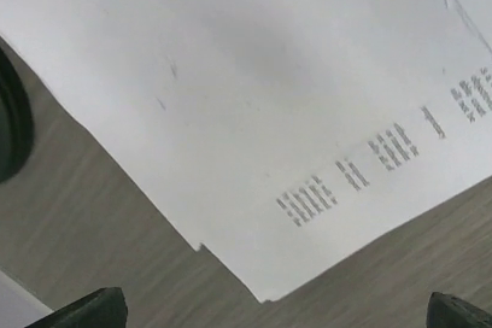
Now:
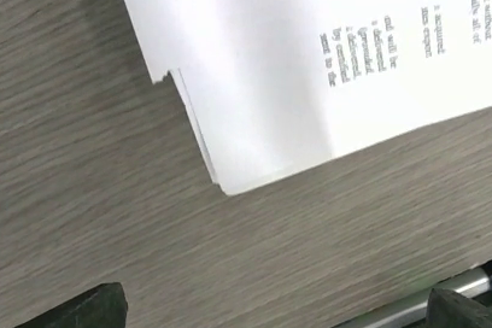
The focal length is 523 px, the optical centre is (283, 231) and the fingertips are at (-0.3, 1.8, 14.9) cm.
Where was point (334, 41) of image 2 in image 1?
[286, 200]
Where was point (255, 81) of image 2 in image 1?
[250, 235]
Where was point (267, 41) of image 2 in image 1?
[242, 215]
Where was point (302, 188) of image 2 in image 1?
[347, 278]
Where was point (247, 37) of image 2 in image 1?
[230, 215]
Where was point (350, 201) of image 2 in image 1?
[388, 282]
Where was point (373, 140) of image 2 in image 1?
[365, 243]
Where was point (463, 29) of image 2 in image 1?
[375, 165]
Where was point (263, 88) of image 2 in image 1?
[257, 238]
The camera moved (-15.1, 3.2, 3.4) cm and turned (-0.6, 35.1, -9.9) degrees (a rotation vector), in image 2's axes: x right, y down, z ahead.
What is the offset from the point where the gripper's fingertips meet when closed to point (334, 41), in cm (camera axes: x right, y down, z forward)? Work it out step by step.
Same point in image 1: (286, 200)
Lens distortion: small
Corrected for the turn = (286, 200) rotated by (0.6, -35.1, 9.9) degrees = (-70, 156)
Shift in x = -70 - 334 = -404 px
Pixels from centre = -70 - 283 = -353 px
Depth = (focal length * move right - pixels from centre * move ahead) / shift = (523 * (-15.1) - (-353) * 3.4) / (-404) = (-7897.3 - (-1200.2)) / (-404) = -6697.1 / (-404) = 16.6 cm
Right of the camera = (x - centre x) * depth / focal length = (334 - 283) * 16.6 / 523 = 1.6 cm
Down from the camera = (y - centre y) * depth / focal length = (41 - 231) * 16.6 / 523 = -6.0 cm
From the fingertips = (right, down, depth) - fingertips = (1.6, -6.0, 16.6) - (-0.3, 1.8, 14.9) = (1.9, -7.8, 1.7) cm
Between the fingers? no
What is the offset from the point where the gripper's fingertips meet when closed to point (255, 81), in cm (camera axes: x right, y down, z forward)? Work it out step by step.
Same point in image 1: (250, 235)
Lens distortion: small
Corrected for the turn = (250, 235) rotated by (0.6, -35.1, 9.9) degrees = (-134, 189)
Shift in x = -134 - 255 = -389 px
Pixels from centre = -134 - 283 = -417 px
Depth = (focal length * move right - pixels from centre * move ahead) / shift = (523 * (-15.1) - (-417) * 3.4) / (-389) = (-7897.3 - (-1417.8)) / (-389) = -6479.5 / (-389) = 16.7 cm
Right of the camera = (x - centre x) * depth / focal length = (255 - 283) * 16.7 / 523 = -0.9 cm
Down from the camera = (y - centre y) * depth / focal length = (81 - 231) * 16.7 / 523 = -4.8 cm
From the fingertips = (right, down, depth) - fingertips = (-0.9, -4.8, 16.7) - (-0.3, 1.8, 14.9) = (-0.6, -6.6, 1.8) cm
Between the fingers? no
